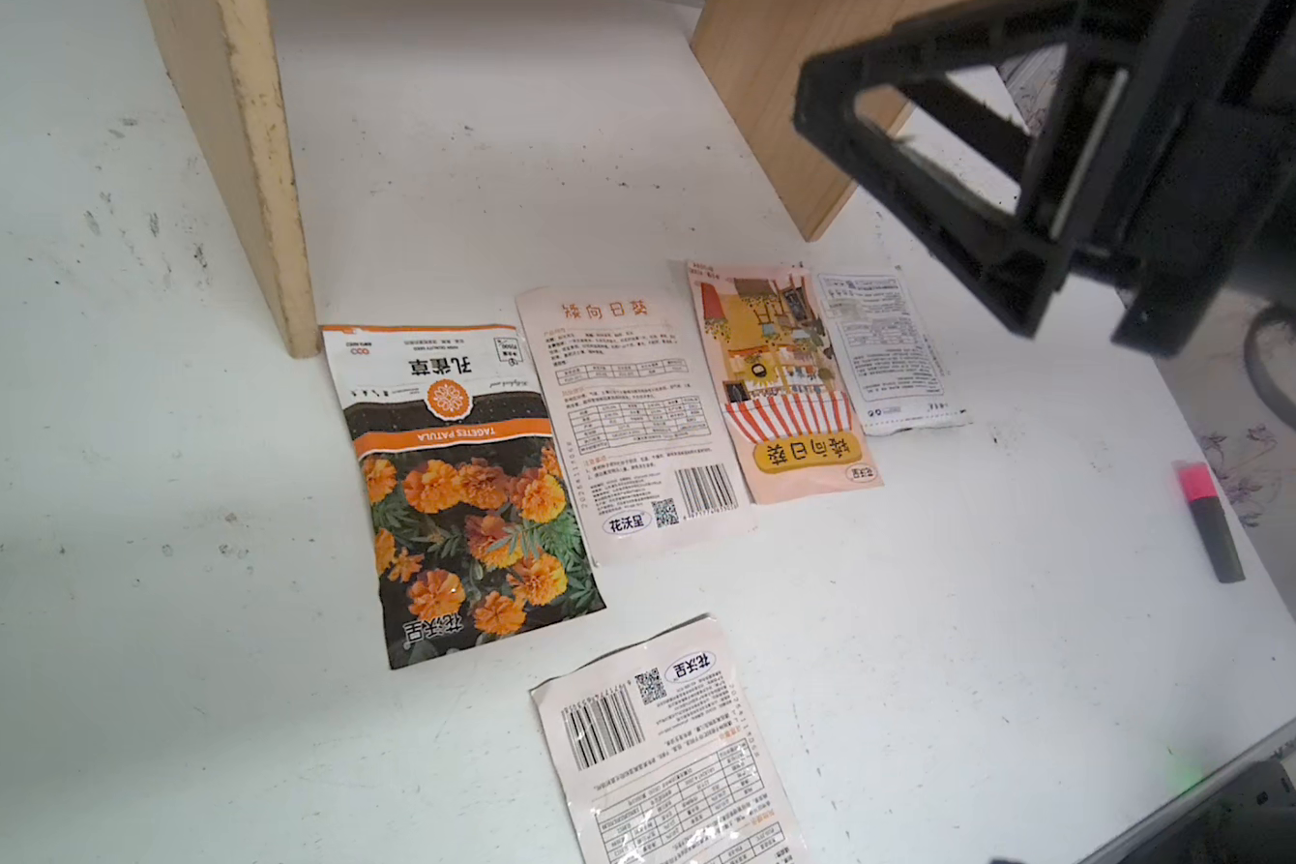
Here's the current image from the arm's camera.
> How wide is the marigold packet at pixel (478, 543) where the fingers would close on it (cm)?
Best guess: 10.2 cm.
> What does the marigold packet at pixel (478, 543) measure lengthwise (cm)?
Looks like 17.2 cm.
